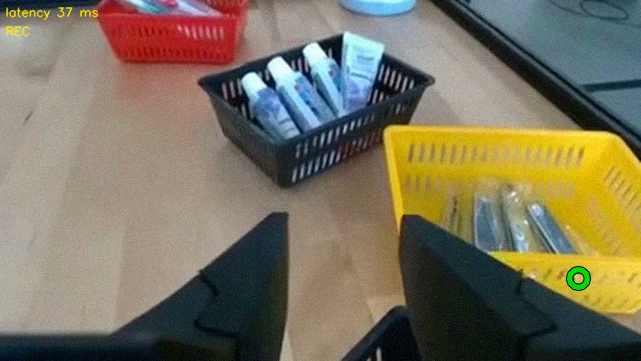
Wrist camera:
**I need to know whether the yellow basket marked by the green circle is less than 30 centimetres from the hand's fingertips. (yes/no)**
yes

